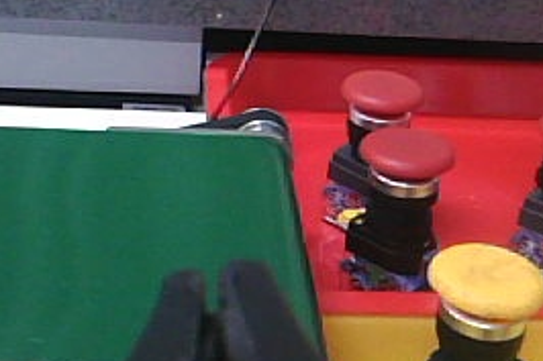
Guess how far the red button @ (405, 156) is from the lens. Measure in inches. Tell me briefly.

The red button @ (405, 156) is at a depth of 15.8in.

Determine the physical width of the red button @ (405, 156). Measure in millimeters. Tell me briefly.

To fit around the red button @ (405, 156), the fingers should spread 37mm.

